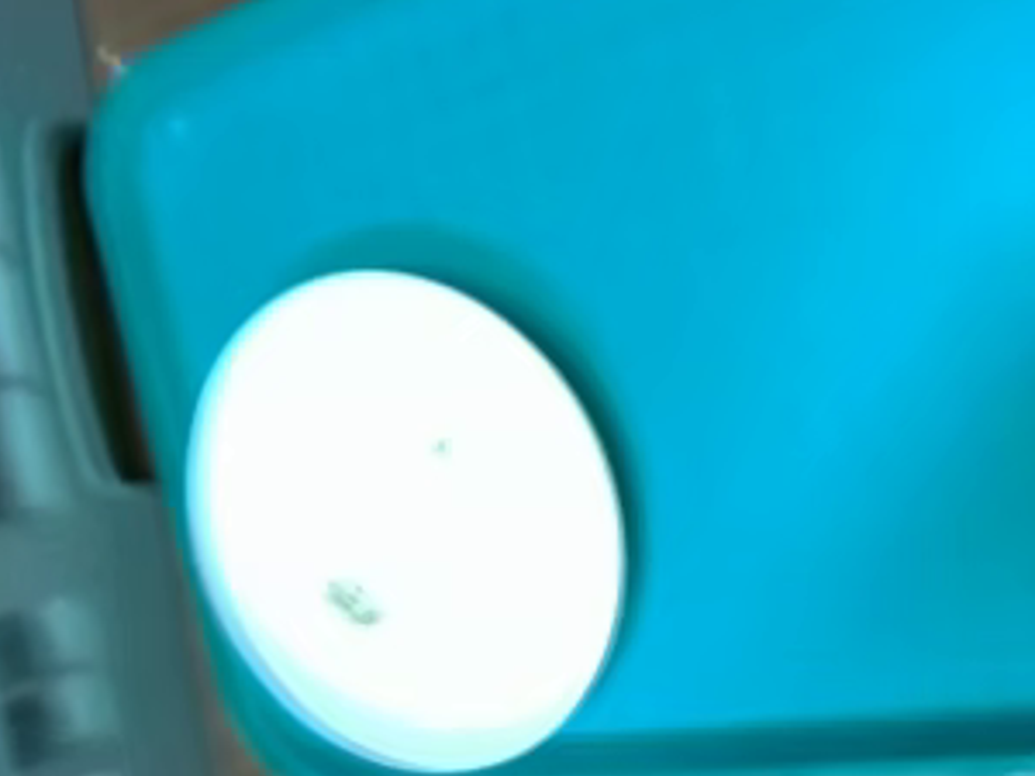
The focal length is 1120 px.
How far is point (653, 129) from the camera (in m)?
0.36
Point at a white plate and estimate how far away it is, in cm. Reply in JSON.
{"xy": [405, 515], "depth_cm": 41.7}
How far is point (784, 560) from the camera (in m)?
0.36
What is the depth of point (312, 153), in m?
0.42
